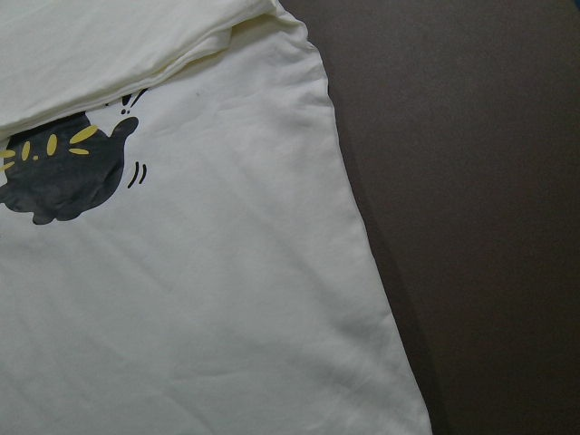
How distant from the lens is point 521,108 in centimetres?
25.3

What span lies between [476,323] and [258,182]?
16.2 centimetres

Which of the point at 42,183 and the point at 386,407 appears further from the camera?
the point at 42,183

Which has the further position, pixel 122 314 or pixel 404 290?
pixel 122 314

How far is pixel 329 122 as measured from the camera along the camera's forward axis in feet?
0.945

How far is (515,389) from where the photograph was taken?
217 mm

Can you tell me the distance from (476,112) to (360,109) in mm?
73

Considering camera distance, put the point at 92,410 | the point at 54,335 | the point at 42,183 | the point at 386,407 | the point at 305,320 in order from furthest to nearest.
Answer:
1. the point at 42,183
2. the point at 54,335
3. the point at 92,410
4. the point at 305,320
5. the point at 386,407

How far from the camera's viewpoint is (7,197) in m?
0.361

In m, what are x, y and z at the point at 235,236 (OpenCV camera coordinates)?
(-0.038, 0.014, 0.286)

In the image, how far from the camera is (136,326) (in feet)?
0.955

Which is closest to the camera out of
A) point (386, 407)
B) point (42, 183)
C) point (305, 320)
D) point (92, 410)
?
point (386, 407)

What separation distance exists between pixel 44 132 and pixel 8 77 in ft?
0.290

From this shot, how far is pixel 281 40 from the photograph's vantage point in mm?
320

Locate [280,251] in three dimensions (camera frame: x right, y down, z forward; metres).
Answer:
(-0.007, 0.023, 0.274)

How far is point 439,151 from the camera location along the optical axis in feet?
0.858

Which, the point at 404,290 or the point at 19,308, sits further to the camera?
the point at 19,308

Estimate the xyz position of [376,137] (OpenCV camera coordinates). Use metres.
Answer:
(0.056, -0.052, 0.277)

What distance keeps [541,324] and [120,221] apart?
28.3cm

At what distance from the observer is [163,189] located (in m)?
0.313

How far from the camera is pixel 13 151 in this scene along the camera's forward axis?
0.376 metres

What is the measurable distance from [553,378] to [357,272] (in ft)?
0.371

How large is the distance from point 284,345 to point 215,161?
0.456ft
